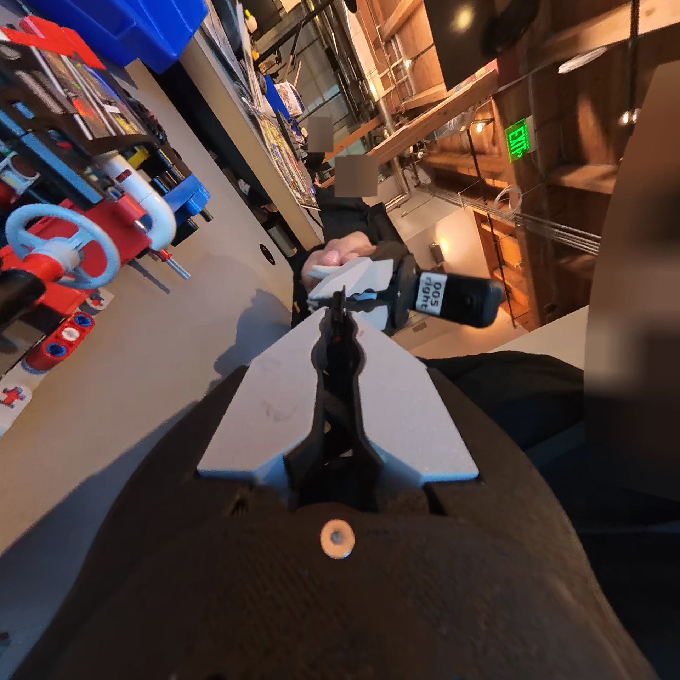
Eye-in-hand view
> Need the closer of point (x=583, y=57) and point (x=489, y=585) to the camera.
point (x=489, y=585)
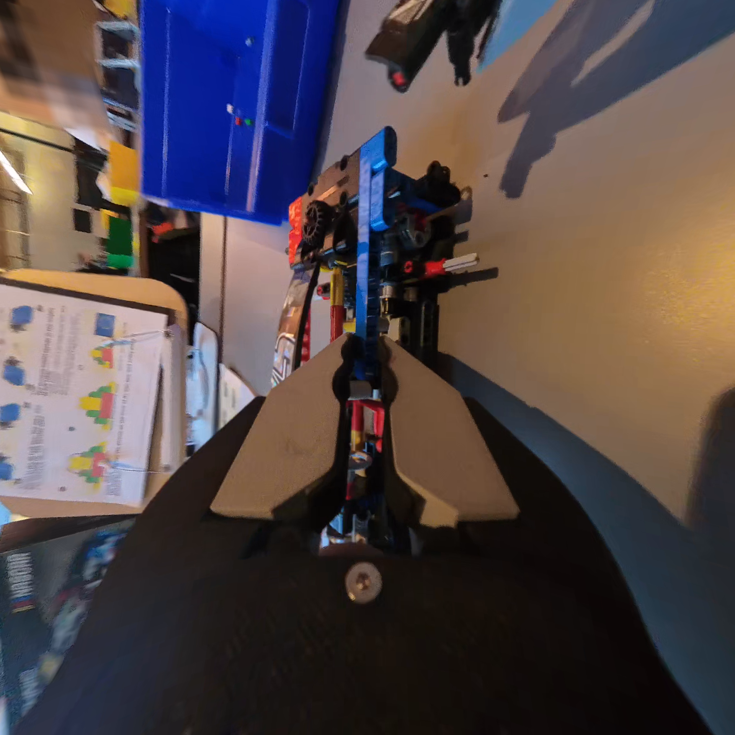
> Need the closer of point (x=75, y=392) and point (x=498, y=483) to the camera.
point (x=498, y=483)
